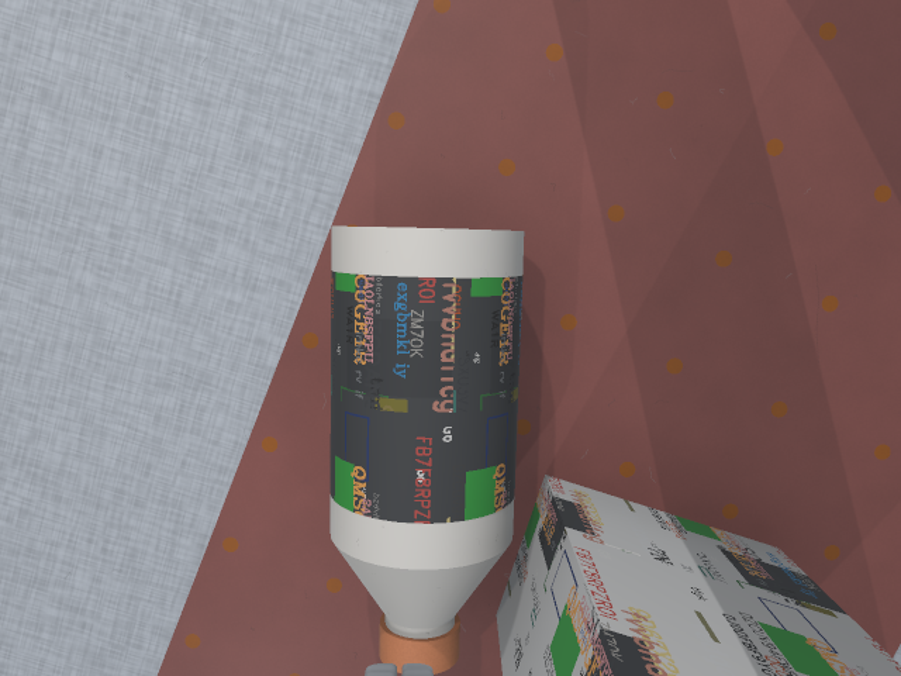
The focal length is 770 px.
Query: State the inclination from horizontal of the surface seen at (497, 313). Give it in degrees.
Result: About 46°
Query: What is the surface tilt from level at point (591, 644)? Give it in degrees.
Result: About 90°
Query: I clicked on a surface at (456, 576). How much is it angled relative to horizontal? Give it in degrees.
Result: About 41°
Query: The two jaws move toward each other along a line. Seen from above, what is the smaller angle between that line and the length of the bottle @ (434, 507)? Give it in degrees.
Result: About 90°
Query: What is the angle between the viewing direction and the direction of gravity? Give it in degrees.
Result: About 8°
